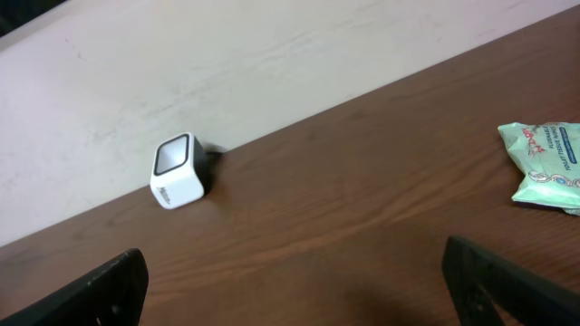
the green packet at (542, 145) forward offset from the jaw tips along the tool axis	186 millimetres
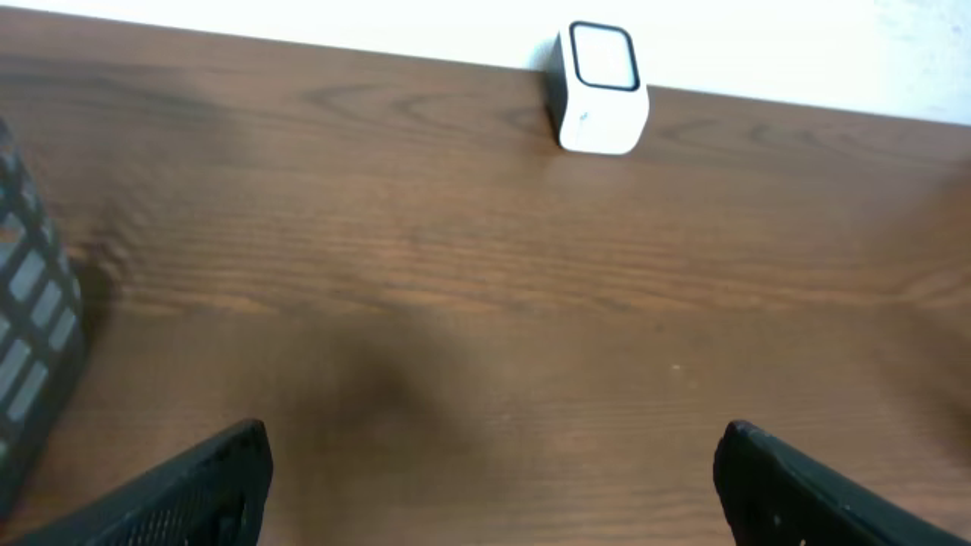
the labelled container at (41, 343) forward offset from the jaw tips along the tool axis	124 millimetres
